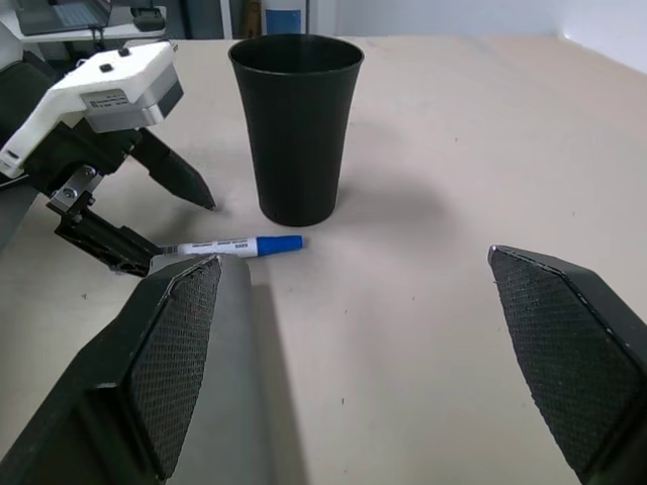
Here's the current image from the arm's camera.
the spot at (x=317, y=307) depth beyond the spot at (x=186, y=322) = 16.8 cm
est. distance the spot at (x=151, y=67) to the spot at (x=317, y=307) = 16.1 cm
real distance the spot at (x=301, y=212) to the spot at (x=56, y=113) = 16.1 cm
